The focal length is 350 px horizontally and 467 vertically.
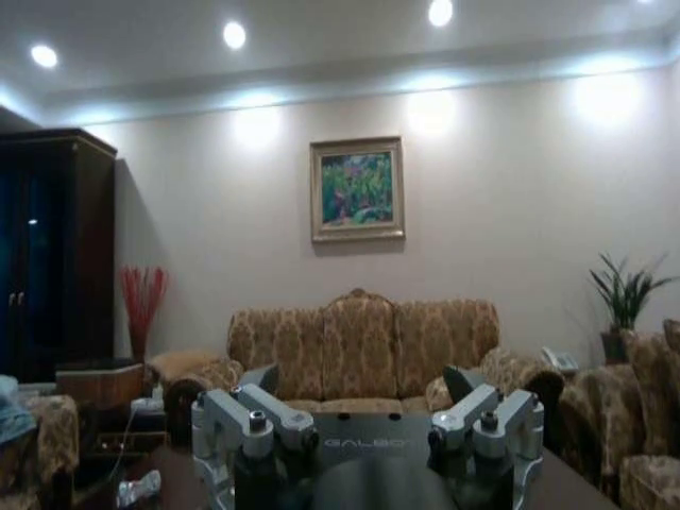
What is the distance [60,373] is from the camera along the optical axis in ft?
7.284

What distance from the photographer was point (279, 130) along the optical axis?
306.3 centimetres

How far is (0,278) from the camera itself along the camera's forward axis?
268.9cm

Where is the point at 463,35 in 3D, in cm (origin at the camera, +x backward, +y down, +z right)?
(-276.8, -137.4, 98.0)

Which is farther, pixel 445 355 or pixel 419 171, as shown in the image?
pixel 419 171

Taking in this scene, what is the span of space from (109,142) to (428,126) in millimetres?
2913

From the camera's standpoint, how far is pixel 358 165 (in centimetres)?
296.5

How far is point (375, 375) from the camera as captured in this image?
248.8 centimetres

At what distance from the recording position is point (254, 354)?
8.516 feet

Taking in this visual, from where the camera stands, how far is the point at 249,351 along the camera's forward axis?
2605 mm

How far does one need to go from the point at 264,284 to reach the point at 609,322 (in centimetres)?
283.2

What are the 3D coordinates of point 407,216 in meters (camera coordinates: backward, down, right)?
(-2.926, -0.292, 0.550)

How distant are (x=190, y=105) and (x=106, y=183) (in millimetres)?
887

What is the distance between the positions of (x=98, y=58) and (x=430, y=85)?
2.786m

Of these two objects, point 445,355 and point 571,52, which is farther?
point 571,52

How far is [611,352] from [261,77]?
324.6 centimetres

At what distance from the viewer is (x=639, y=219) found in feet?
9.087

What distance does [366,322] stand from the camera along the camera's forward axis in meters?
2.596

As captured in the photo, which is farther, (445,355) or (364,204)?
(364,204)

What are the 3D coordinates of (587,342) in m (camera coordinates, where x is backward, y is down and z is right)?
(-2.735, 0.482, 1.957)

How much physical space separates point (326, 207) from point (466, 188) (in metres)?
1.193
